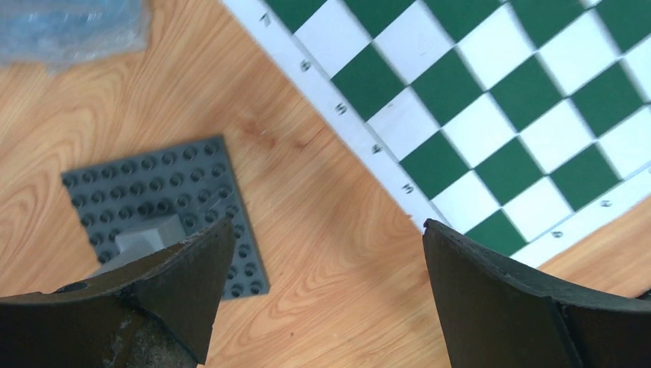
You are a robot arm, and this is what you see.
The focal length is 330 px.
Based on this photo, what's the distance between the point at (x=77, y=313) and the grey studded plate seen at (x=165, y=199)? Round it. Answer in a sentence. They're about 8 inches apart.
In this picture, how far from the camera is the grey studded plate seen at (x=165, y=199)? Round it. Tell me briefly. Close to 9 inches.
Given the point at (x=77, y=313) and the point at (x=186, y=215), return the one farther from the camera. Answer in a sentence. That's the point at (x=186, y=215).
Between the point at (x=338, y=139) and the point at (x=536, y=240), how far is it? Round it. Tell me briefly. Looks like 6 inches.
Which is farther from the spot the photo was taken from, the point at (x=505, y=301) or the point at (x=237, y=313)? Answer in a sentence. The point at (x=237, y=313) is farther.
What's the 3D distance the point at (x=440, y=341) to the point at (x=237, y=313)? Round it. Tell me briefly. Estimated: 7 inches.
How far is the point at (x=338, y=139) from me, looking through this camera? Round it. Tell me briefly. 9 inches or so.
